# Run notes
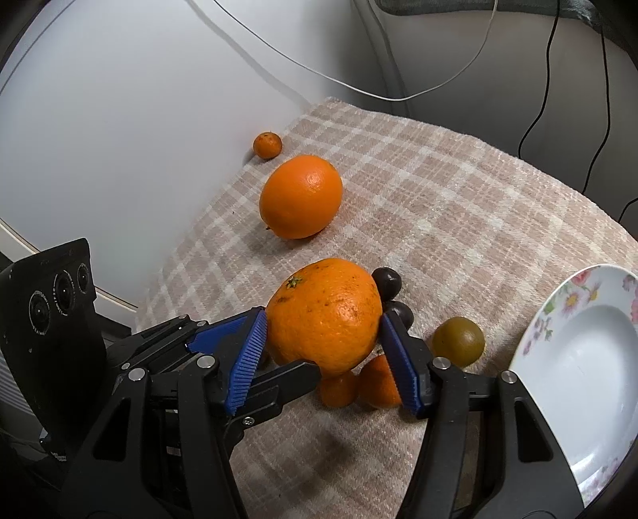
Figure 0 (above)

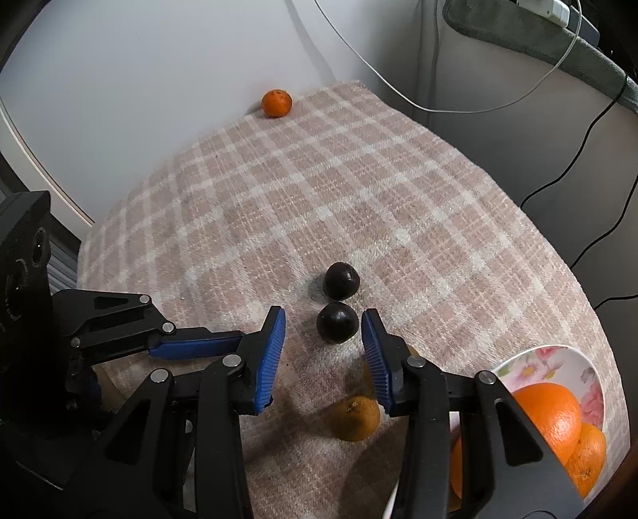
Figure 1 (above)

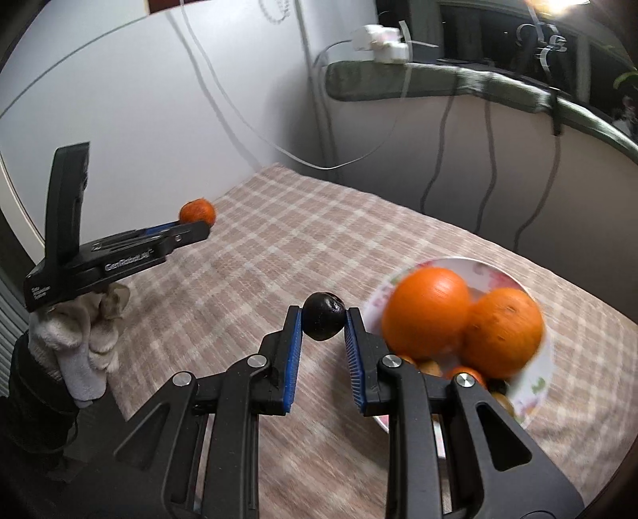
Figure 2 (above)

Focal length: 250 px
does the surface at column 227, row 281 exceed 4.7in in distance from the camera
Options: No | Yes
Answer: Yes
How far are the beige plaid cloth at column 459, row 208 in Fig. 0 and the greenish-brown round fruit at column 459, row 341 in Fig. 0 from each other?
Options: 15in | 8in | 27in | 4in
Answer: 4in
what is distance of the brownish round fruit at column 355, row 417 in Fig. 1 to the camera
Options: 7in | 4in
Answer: 4in
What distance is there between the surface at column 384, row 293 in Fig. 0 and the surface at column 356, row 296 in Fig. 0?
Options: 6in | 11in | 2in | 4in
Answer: 2in
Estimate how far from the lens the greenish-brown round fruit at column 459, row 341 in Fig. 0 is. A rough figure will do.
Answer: 4in
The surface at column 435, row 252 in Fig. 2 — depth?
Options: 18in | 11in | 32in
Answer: 11in
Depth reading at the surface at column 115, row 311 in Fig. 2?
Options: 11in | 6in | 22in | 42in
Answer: 6in
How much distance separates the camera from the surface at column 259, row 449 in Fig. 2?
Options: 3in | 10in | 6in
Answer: 6in
